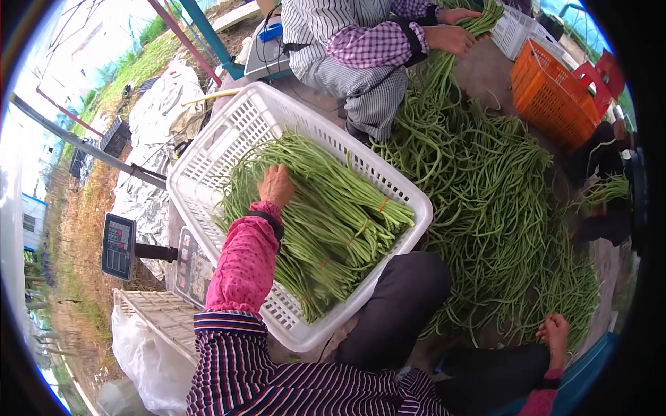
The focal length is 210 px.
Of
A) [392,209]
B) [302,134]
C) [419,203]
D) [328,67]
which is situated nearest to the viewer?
[419,203]

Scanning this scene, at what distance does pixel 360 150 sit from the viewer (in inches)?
17.48

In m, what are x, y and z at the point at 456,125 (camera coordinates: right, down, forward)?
(0.526, -0.302, 0.666)

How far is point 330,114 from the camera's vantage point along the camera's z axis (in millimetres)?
820

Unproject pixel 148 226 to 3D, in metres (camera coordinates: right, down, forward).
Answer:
(-1.493, 0.201, 1.397)

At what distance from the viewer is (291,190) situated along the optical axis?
497 millimetres

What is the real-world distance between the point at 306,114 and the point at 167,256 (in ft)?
2.650

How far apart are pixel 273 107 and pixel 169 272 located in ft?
3.027

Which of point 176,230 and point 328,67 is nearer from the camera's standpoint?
point 328,67

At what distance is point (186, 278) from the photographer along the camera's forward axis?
0.710m

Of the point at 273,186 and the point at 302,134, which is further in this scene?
the point at 302,134

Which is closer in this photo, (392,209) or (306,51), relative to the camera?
(392,209)

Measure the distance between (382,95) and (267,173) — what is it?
333 millimetres

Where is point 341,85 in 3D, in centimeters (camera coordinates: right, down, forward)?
(5.6, -30.9, 50.0)

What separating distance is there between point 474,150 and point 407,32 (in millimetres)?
483

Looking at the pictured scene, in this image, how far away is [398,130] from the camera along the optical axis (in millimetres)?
663

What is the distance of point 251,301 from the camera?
27.6cm

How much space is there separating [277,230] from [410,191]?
285 millimetres

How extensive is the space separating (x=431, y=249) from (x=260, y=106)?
72.5 centimetres

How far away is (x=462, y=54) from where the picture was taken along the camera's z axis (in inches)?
12.45

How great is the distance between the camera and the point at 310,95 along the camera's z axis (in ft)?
2.929

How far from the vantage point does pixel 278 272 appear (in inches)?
21.12

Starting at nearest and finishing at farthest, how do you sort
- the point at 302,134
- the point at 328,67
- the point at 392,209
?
the point at 392,209
the point at 328,67
the point at 302,134
